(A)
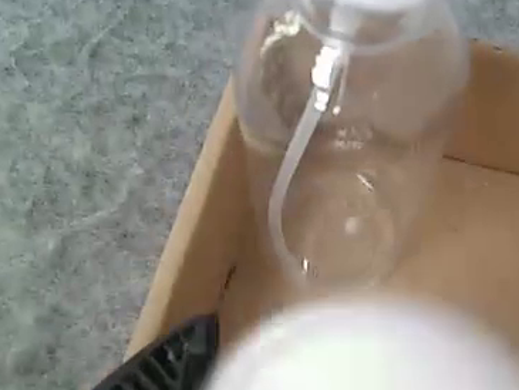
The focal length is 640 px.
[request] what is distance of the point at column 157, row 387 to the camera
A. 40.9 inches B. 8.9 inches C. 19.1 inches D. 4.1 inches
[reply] D
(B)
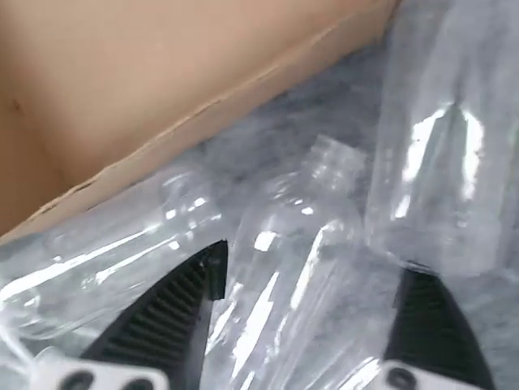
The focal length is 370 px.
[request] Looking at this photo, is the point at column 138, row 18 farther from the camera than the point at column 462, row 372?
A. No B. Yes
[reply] B
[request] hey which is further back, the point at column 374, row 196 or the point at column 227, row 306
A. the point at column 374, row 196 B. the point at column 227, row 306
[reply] B
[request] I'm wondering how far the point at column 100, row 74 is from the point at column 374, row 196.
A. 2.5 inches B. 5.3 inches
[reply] B
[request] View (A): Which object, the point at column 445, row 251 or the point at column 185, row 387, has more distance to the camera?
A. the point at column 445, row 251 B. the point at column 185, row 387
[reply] A
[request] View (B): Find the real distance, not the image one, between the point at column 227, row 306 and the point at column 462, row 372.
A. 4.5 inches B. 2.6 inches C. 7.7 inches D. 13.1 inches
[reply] A
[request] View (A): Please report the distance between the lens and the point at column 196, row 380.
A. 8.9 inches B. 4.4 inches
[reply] B
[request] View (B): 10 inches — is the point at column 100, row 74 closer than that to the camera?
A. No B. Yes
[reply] B
